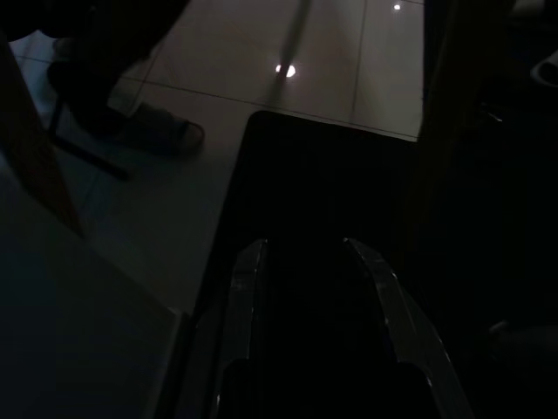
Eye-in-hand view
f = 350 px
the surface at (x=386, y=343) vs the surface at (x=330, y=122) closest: the surface at (x=386, y=343)
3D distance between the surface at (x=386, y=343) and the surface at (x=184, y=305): 70.1 cm
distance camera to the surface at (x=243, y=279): 8.5 cm
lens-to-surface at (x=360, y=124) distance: 95.7 cm
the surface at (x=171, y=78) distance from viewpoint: 97.5 cm
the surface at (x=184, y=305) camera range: 71.5 cm
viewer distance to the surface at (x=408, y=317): 7.5 cm
